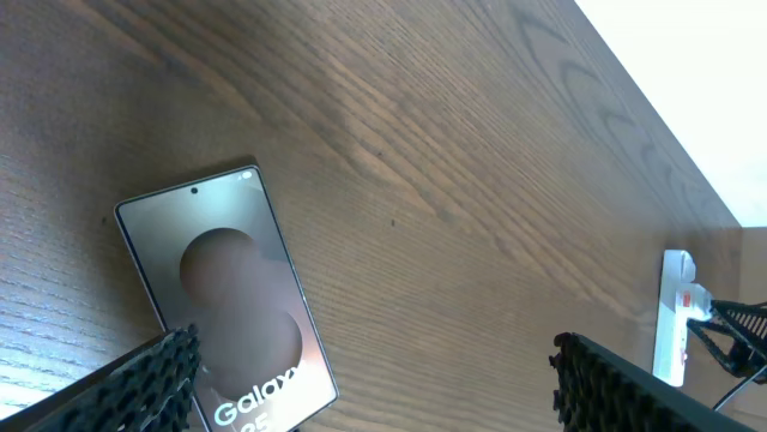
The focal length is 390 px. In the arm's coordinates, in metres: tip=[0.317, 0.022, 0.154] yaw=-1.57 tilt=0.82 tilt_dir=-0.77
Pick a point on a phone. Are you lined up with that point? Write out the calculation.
Phone: at (200, 229)
Spot straight below the gripper: (218, 296)
Gap right in the image ~ -0.011 m
Gap up in the image ~ 0.037 m
Image right, in the arm's axes = (cos(yaw), sin(yaw)) = (cos(-1.57), sin(-1.57)) = (0.001, -1.000)
Image up, in the arm's axes = (-sin(yaw), cos(yaw)) = (1.000, 0.001)
Move = gap right * image right + gap up * image up = -0.011 * (0.001, -1.000) + 0.037 * (1.000, 0.001) = (0.037, 0.011) m
New position = tip + move = (0.317, 0.022) + (0.037, 0.011) = (0.354, 0.033) m
Distance to move = sqrt(0.037**2 + 0.011**2) = 0.039 m
Lined up (within 0.02 m)? 0.039 >= 0.02, so no
